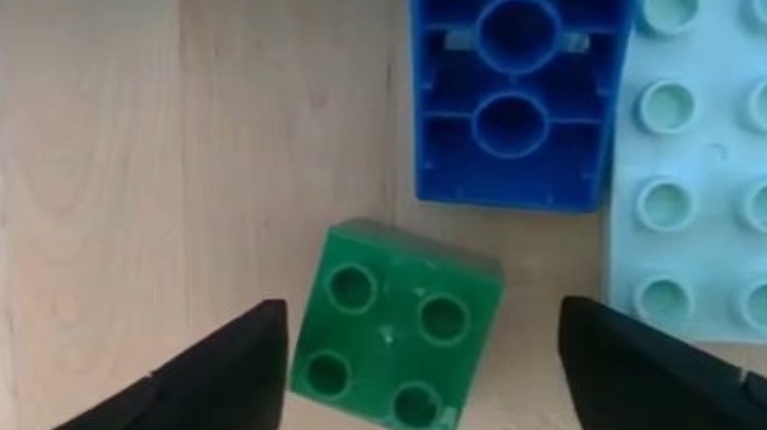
<question>Distance between end-effector fingertips and the dark blue brick @ x=528, y=51?</question>
<answer>About 0.049 m.</answer>
<question>What distance is the small green brick @ x=393, y=333 from the camera at?</question>
<answer>About 0.104 m.</answer>
<question>sideways and vertical correction to aim the gripper at the pale teal brick @ x=719, y=150?</question>
<answer>Right 0.048 m; up 0.031 m.</answer>
<question>If I wanted my jaws lined up with the small green brick @ x=393, y=333, how far would I slide sideways?</question>
<answer>Left 0.005 m.</answer>
